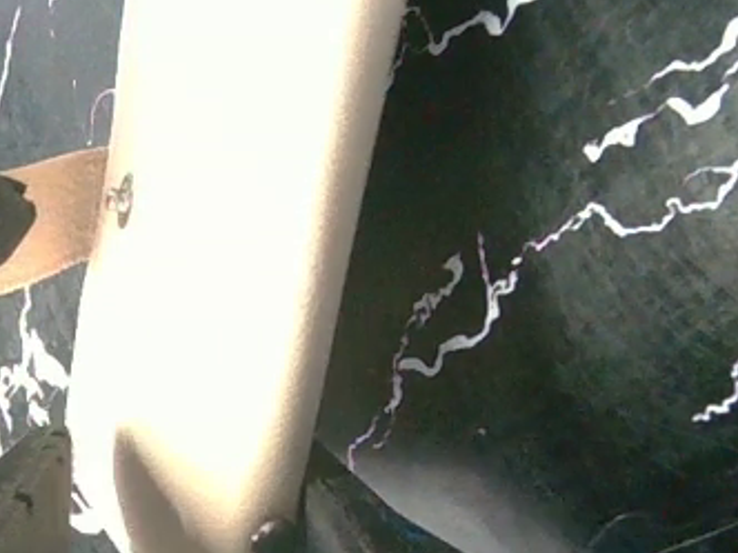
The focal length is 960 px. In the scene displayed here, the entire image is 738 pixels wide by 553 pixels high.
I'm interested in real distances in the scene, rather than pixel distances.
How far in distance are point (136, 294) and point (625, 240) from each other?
0.071 meters

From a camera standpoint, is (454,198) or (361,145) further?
(454,198)

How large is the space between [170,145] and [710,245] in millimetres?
73

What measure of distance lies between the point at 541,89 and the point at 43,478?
0.081m

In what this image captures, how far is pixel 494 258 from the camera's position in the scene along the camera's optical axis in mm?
138

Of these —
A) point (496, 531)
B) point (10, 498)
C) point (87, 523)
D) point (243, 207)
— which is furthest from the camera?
point (87, 523)

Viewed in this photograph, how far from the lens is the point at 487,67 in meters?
0.133

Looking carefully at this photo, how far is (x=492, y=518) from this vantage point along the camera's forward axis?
0.145 metres

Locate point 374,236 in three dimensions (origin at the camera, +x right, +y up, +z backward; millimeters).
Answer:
(0, 6, -151)

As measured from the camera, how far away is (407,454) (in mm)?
155

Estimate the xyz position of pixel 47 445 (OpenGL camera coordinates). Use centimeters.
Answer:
(-4.5, -2.4, -12.9)

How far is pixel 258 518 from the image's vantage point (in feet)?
0.404

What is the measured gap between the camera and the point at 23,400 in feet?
0.812

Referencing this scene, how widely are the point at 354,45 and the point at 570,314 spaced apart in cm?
4.6

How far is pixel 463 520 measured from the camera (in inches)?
5.89

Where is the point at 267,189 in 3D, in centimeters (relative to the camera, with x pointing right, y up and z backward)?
(-1.3, 1.1, -12.0)

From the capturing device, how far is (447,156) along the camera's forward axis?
0.140 metres

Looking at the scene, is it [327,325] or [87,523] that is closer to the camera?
[327,325]

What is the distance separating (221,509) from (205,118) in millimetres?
54

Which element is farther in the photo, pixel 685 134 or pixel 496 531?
pixel 496 531

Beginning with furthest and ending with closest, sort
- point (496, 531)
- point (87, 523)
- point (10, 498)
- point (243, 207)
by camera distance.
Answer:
point (87, 523) > point (496, 531) > point (243, 207) > point (10, 498)

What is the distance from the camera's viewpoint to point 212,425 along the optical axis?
128mm

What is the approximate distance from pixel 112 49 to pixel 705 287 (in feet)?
0.406
